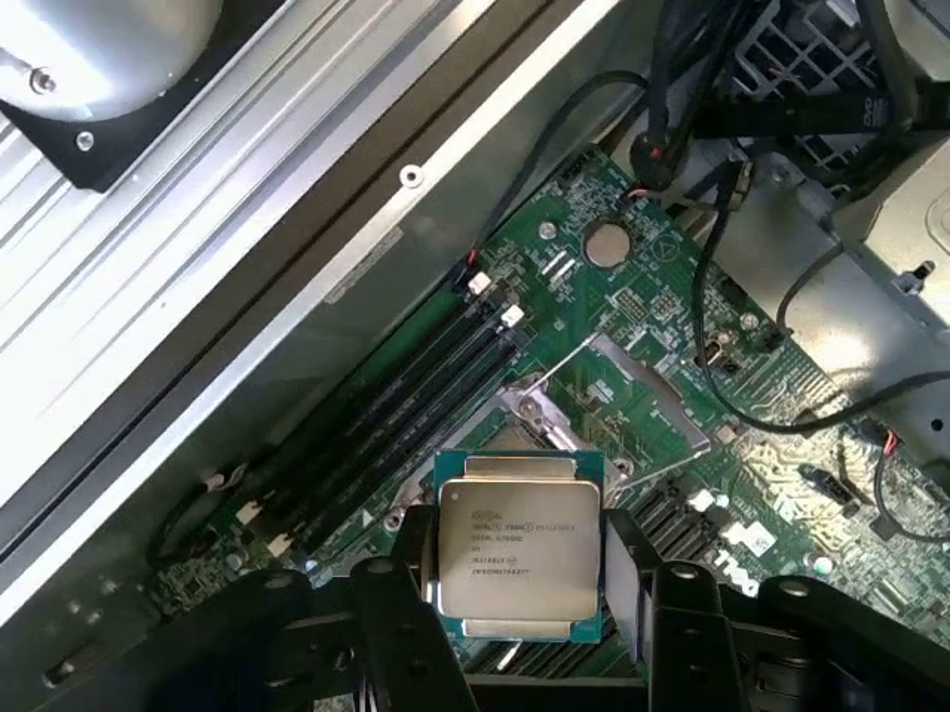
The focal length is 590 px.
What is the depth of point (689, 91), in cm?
27.6
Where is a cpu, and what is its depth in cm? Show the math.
Position in the image: (517, 546)
Edge pixels: (515, 451), (515, 640)
Span in pixels = 640 - 451 = 189 px
Real span ~ 4.4 cm
Depth = focal length * real span / span in pixels = 590 * 4.4 / 189 = 13.7 cm
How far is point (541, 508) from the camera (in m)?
0.136
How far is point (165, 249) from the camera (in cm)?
30.6
